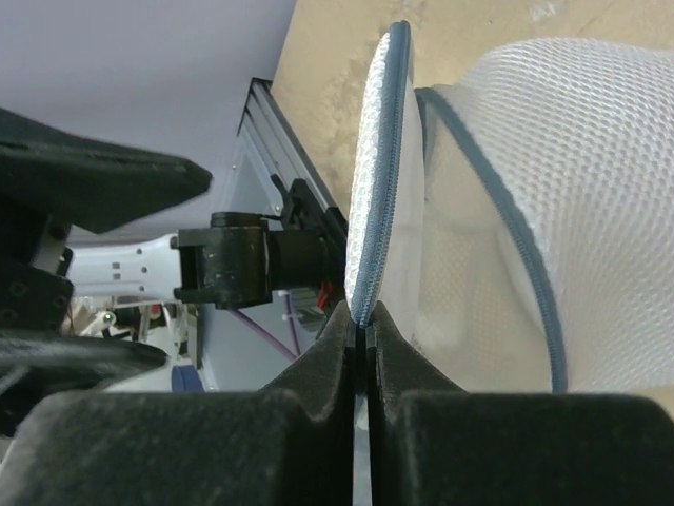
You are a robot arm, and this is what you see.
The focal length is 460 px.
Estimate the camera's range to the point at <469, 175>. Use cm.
approx. 15.2 cm

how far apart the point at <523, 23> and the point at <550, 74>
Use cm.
approx. 16.2 cm

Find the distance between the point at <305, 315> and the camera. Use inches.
approx. 21.4 in

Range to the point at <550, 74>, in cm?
approx. 15.3 cm

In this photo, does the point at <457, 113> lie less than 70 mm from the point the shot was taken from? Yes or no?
no

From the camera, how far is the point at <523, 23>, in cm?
approx. 28.4 cm

